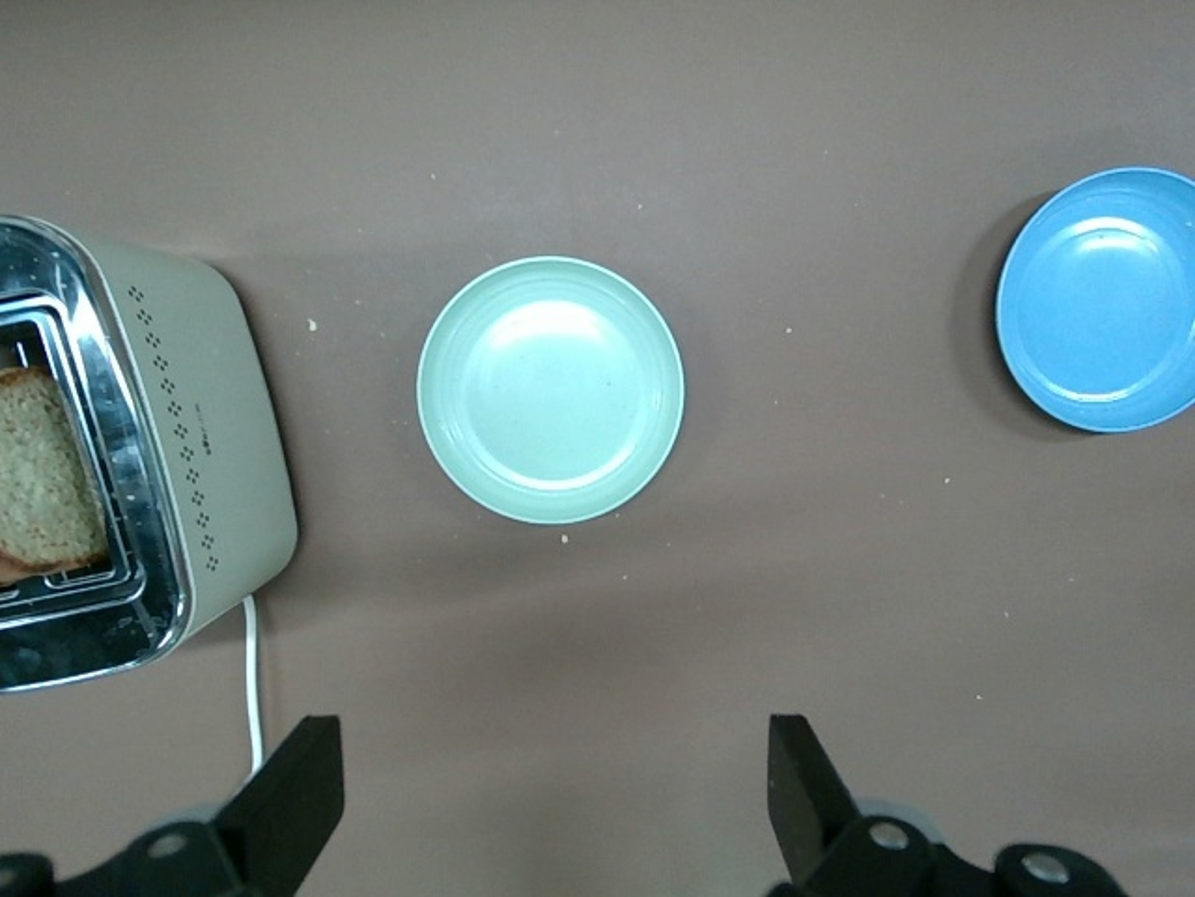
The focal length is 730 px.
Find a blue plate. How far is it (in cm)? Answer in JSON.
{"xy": [1096, 284], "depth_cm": 56.0}
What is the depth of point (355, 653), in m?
0.587
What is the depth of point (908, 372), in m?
0.573
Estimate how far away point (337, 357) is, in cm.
55.4
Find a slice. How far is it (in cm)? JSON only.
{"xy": [51, 522], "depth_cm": 37.2}
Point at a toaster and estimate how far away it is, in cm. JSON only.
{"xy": [142, 337], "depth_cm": 39.6}
